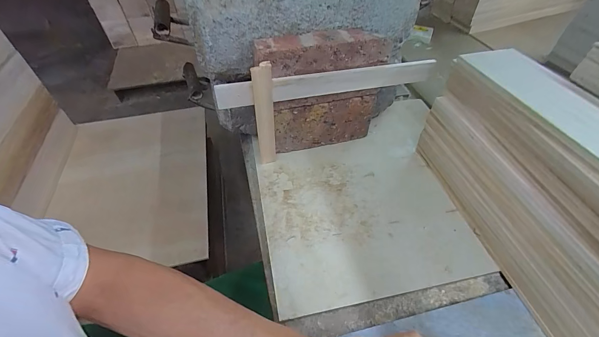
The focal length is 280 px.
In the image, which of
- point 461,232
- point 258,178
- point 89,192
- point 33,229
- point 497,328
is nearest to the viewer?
point 33,229

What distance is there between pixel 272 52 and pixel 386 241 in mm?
311

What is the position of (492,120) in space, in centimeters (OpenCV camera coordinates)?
(24.2, -6.0, 35.2)

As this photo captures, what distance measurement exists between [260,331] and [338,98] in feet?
1.154

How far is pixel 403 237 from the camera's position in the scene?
415mm

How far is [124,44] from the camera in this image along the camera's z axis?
211.0 centimetres

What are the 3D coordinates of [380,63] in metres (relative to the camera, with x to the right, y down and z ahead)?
(0.126, -0.163, 0.438)

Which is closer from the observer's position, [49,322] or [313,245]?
[49,322]

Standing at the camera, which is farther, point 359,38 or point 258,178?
point 258,178

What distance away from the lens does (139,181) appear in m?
0.808

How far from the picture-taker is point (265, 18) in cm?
38.6

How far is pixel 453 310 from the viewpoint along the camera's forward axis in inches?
13.82

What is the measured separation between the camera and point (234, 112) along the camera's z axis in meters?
0.490

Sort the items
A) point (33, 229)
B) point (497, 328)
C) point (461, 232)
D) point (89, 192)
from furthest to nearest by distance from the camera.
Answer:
point (89, 192) > point (461, 232) > point (497, 328) > point (33, 229)

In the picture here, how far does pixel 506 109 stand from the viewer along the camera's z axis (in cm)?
33.0

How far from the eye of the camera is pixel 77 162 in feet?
2.834

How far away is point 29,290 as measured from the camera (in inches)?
8.57

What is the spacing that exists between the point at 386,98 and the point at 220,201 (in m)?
0.823

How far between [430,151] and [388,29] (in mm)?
215

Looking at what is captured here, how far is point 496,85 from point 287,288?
1.190ft

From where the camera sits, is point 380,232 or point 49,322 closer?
point 49,322

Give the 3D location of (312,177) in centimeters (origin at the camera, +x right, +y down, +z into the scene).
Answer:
(2.3, 1.5, 49.5)

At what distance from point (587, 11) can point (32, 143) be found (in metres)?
1.240
